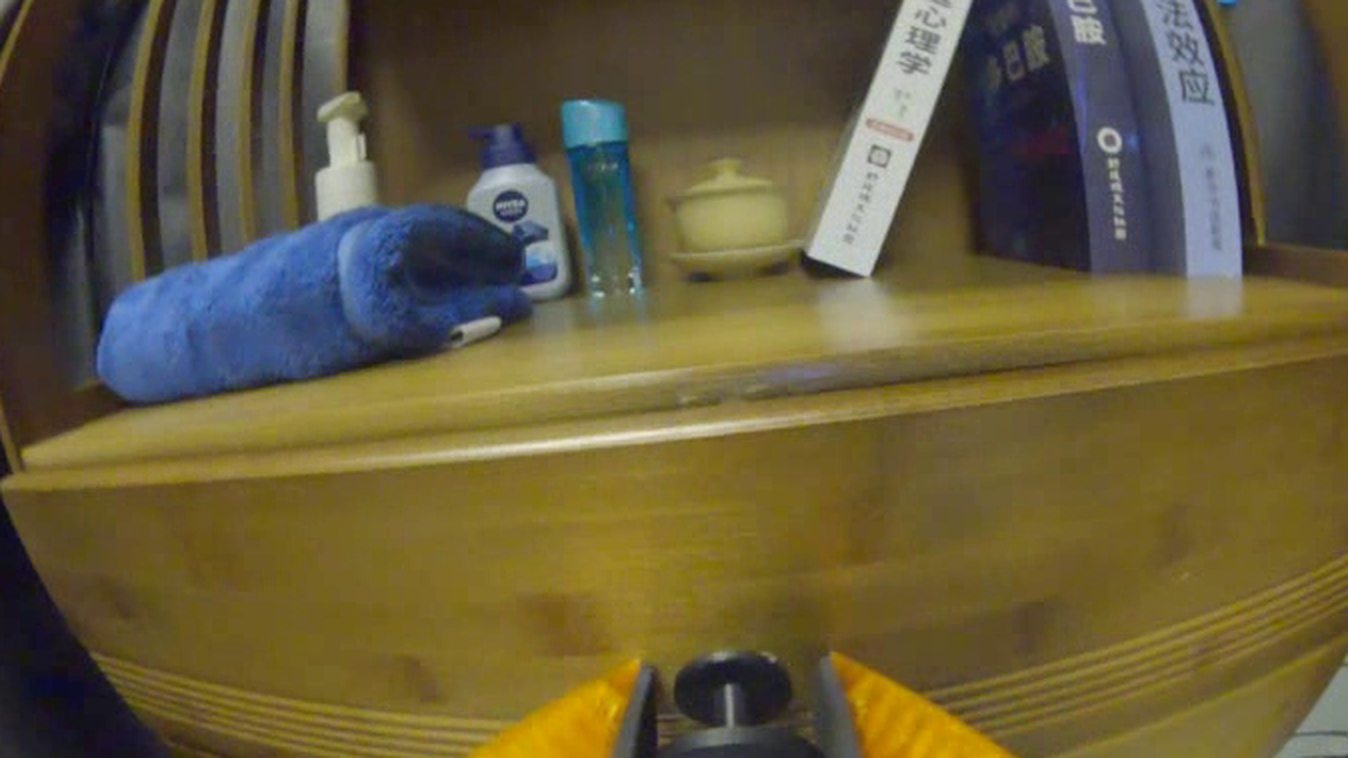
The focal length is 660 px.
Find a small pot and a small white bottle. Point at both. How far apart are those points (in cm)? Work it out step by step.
Small pot: at (729, 211), depth ≈ 35.5 cm
Small white bottle: at (515, 191), depth ≈ 37.7 cm
Difference in the image plane ≈ 14.0 cm
Depth difference = 37.7 − 35.5 = 2.2 cm
Straight-line distance = √(difference in the image plane² + depth difference²) = √(14.0² + 2.2²) = 14.2 cm
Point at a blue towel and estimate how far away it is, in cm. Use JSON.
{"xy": [347, 297], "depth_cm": 18.1}
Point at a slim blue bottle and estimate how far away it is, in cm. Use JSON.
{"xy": [595, 121], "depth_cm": 35.0}
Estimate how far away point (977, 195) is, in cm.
43.7
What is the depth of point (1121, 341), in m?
0.137
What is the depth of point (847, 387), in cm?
13.7
